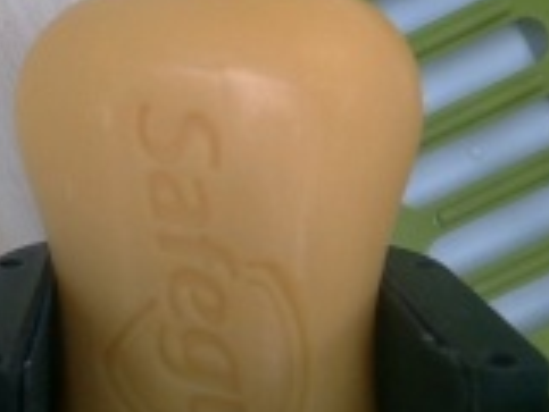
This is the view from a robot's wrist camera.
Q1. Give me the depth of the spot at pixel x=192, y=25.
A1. Close to 70 mm.

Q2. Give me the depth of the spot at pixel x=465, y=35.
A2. Close to 166 mm.

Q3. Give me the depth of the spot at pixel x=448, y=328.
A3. Close to 75 mm.

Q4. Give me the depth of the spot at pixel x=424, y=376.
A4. Close to 74 mm.

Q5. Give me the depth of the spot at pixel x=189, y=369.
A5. Close to 69 mm.

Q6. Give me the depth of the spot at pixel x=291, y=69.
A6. Close to 69 mm.

